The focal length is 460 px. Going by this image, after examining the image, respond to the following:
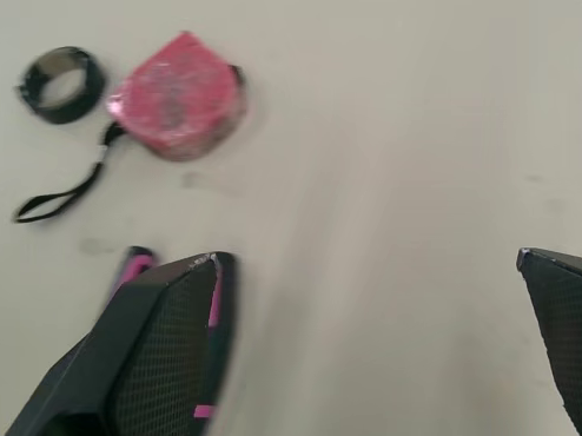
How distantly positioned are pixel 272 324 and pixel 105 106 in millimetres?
158

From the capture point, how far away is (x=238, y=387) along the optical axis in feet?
0.57

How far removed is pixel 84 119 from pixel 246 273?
0.443 feet

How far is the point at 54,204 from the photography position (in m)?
0.23

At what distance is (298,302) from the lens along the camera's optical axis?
0.19 m

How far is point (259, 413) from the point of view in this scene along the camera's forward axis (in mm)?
168

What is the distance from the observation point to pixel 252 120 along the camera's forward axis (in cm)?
23.8

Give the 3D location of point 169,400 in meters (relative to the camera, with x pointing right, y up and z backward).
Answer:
(-0.019, -0.028, -0.072)

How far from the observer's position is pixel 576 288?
7.7 centimetres

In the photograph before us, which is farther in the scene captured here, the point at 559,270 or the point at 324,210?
the point at 324,210

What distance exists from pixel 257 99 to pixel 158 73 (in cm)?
5.1

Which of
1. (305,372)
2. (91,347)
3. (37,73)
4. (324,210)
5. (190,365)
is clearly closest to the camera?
(91,347)

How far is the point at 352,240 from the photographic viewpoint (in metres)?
0.19

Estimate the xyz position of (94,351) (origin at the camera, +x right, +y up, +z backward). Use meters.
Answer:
(-0.026, -0.018, -0.063)

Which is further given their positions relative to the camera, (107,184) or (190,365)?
(107,184)

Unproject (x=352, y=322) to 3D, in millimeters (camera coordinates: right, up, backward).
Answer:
(24, -40, -176)

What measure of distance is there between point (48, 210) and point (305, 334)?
142mm

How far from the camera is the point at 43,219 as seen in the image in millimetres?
229

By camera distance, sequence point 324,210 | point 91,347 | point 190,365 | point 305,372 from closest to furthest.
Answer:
point 91,347 < point 190,365 < point 305,372 < point 324,210

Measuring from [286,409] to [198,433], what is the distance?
3.3cm

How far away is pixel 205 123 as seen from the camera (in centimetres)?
22.8

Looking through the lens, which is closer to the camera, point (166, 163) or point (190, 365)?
point (190, 365)

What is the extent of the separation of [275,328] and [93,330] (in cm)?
12.1
